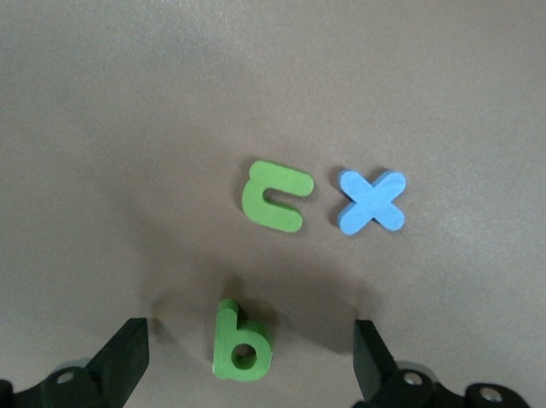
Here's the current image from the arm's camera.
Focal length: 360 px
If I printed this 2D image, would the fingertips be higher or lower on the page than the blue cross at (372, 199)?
lower
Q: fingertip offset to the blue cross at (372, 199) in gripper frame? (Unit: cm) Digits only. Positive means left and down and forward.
(-4.7, -6.8, -2.7)
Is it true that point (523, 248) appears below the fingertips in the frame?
no
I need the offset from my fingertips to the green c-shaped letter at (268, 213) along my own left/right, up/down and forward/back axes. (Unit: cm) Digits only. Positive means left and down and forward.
(-0.9, -6.3, -2.6)
